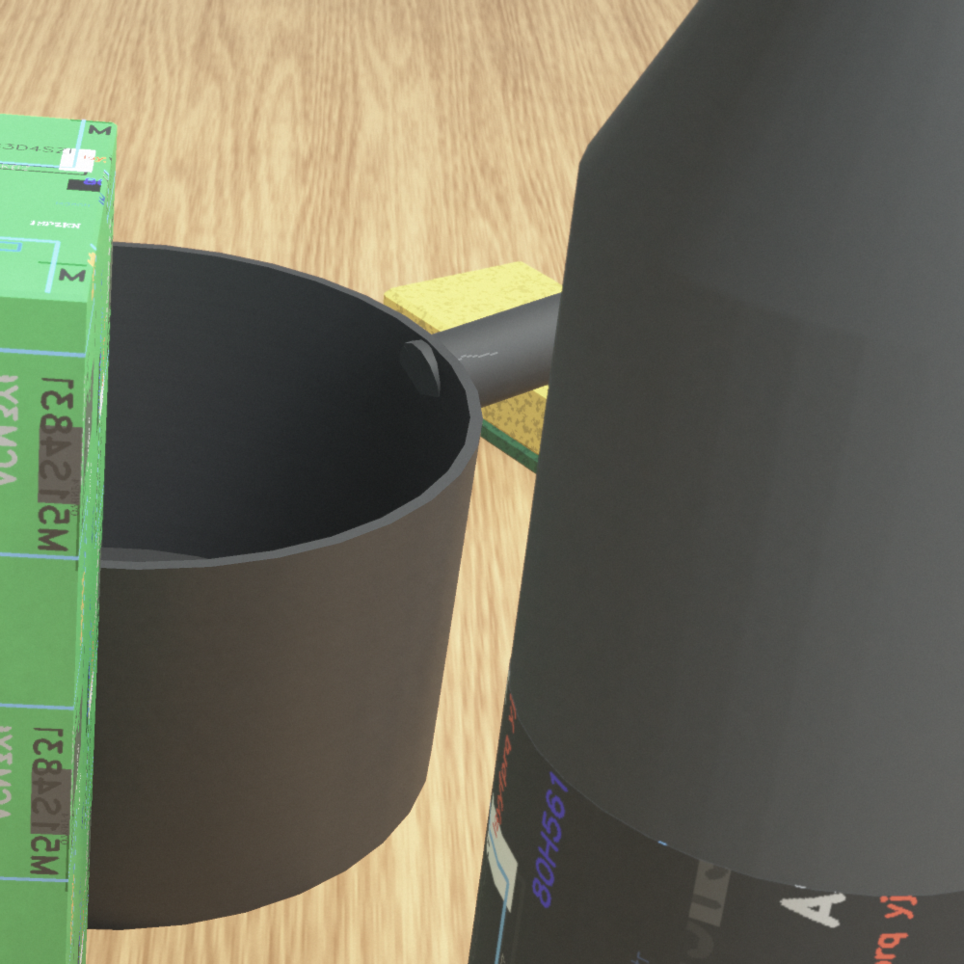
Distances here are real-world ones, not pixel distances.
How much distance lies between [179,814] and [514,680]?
7.46 inches

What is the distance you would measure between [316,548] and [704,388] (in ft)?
0.71

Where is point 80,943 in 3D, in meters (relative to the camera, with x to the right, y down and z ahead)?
(-0.078, 0.090, 0.448)

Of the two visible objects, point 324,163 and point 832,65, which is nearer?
point 832,65

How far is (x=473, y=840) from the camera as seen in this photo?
1.817ft

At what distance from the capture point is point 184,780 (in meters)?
0.49

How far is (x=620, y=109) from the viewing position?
11.68 inches

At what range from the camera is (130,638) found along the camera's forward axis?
47.2cm

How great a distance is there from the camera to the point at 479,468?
28.49 inches

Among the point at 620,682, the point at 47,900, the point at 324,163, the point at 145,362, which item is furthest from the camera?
the point at 324,163

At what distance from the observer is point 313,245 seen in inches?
34.21

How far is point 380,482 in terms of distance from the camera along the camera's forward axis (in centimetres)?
60.6

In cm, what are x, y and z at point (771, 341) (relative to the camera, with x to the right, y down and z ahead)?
(3.4, -1.6, 26.7)

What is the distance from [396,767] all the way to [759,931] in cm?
24.6

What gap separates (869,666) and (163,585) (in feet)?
0.71

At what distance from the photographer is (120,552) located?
64.6 centimetres

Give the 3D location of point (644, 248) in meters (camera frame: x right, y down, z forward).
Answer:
(0.020, -0.028, 0.276)

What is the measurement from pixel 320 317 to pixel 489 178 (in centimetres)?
36.1

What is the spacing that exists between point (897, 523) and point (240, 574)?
8.83 inches

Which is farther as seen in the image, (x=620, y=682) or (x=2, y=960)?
(x=2, y=960)

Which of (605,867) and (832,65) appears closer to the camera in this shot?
(832,65)

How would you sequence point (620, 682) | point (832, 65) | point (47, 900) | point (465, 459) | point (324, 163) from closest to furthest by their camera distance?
point (832, 65) → point (620, 682) → point (47, 900) → point (465, 459) → point (324, 163)

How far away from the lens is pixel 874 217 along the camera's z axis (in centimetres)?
26.2
